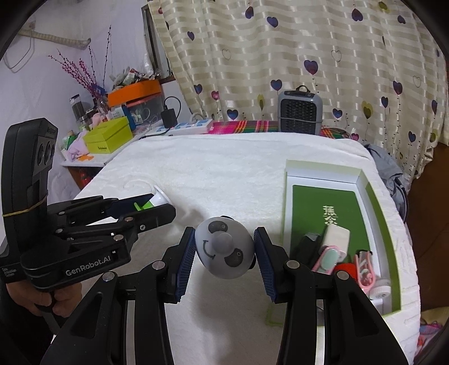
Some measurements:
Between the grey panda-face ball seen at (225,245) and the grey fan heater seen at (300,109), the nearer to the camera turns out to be the grey panda-face ball.
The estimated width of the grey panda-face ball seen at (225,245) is 0.037 metres.
